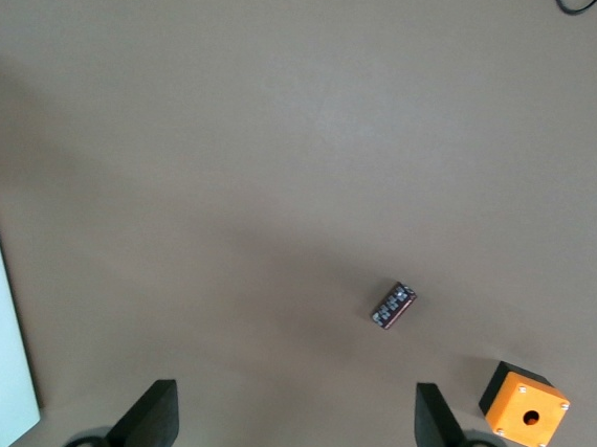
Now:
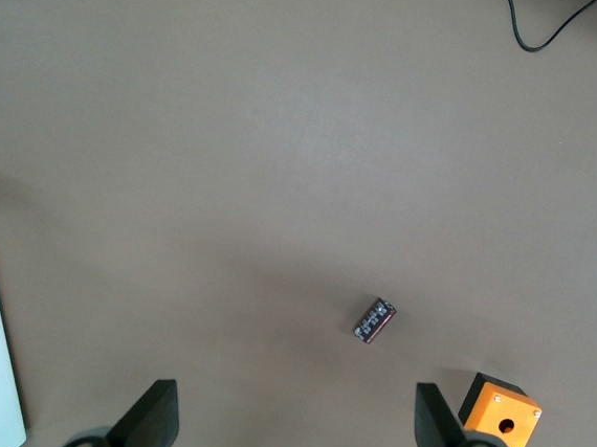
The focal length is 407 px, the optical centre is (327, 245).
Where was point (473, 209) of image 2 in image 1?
[502, 189]
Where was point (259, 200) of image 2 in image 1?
[273, 178]
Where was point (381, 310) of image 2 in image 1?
[401, 295]
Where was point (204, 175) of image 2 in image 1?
[216, 151]
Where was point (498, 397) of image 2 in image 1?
[522, 387]
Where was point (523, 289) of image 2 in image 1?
[552, 275]
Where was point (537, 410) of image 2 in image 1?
[565, 402]
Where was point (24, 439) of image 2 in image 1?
[37, 419]
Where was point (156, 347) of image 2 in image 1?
[167, 329]
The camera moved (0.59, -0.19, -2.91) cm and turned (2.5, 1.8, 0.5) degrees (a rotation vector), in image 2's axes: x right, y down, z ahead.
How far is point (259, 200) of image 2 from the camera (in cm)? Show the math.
Same point in image 1: (273, 178)
Lens distortion: small
With the camera's turn undone = (273, 178) rotated by (-2.5, -1.8, -0.5) degrees = (260, 196)
Parallax in y = 196 - 200 = -4 px, too small to triangulate
Estimated depth ≈ 57.0 cm
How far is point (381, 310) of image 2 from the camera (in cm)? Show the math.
Same point in image 1: (401, 295)
Lens distortion: small
With the camera's turn undone = (401, 295) rotated by (-2.5, -1.8, -0.5) degrees = (389, 312)
Parallax in x = 389 - 381 = 8 px, too small to triangulate
Estimated depth ≈ 56.7 cm
